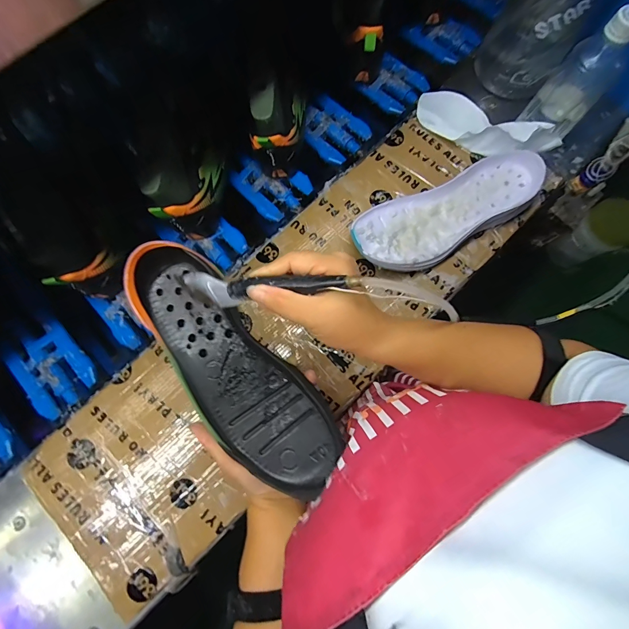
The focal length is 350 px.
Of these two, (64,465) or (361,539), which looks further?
(64,465)

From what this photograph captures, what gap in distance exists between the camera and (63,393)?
48.8cm

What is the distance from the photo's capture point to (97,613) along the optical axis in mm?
406

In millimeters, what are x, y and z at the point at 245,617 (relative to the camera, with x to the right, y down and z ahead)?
(-60, 264, 315)

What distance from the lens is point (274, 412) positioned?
34.8cm

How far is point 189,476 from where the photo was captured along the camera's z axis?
1.416 feet

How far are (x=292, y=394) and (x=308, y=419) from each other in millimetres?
28

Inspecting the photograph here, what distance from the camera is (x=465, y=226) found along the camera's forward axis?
1.518 ft

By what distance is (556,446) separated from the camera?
0.196m

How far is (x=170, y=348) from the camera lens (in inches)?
13.67

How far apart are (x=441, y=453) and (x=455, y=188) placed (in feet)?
1.239

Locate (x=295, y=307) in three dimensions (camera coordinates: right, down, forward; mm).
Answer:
(-14, -6, 259)

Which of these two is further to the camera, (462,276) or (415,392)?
(462,276)

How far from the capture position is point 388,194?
504 millimetres

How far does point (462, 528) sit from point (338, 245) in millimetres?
372

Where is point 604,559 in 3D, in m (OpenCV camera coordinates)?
(0.126, 0.106, 0.156)

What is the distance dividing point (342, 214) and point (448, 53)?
394 millimetres

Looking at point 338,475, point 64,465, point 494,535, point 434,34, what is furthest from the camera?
point 434,34

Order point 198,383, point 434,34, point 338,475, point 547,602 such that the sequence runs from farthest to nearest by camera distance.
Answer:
point 434,34 > point 198,383 > point 338,475 > point 547,602

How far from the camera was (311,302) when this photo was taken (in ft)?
0.840

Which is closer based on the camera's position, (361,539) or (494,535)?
(494,535)

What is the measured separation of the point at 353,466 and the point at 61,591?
407 millimetres

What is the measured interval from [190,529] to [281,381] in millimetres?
230
